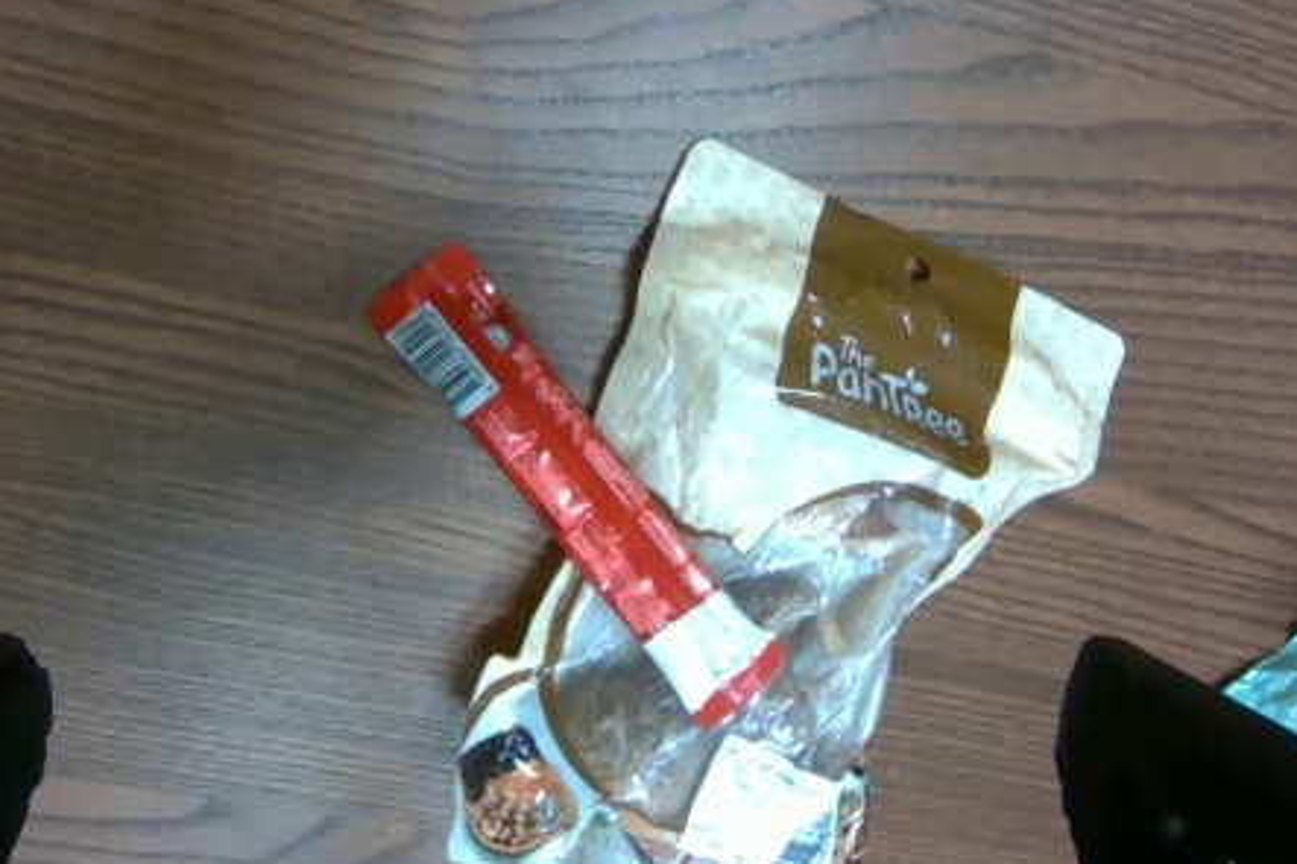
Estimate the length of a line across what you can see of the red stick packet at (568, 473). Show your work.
Physical size ≈ 16.0 cm
Edges: (408, 273), (750, 700)
Size in the image = sqrt((750 - 408)^2 + (700 - 273)^2) = 547 px
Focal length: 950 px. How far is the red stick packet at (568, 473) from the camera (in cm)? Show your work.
Distance from the camera = focal length * physical size / size in the image = 950 * 16.0 / 547 = 27.8 cm
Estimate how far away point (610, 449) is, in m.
0.274
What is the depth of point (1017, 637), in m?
0.323
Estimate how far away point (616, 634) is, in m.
0.283
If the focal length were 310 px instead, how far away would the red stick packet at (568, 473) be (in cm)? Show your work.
Distance from the camera = focal length * physical size / size in the image = 310 * 16.0 / 547 = 9.1 cm
